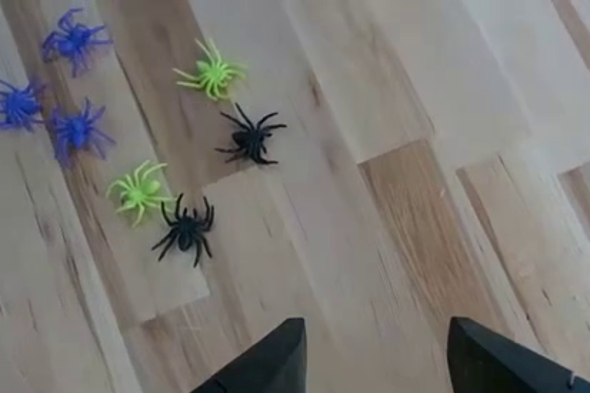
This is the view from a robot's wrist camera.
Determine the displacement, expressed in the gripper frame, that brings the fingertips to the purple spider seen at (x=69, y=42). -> 14.9 cm to the left, then 7.6 cm up, then 15.9 cm forward
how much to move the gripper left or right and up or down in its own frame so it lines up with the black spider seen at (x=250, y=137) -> 5.6 cm to the left, then 3.1 cm up
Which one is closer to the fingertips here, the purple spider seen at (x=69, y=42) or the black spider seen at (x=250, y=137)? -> the black spider
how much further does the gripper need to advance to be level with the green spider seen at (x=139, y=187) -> approximately 12.3 cm
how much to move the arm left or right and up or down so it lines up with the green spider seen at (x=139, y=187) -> 10.8 cm to the left, then 0.9 cm up
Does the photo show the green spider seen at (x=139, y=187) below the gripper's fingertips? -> no
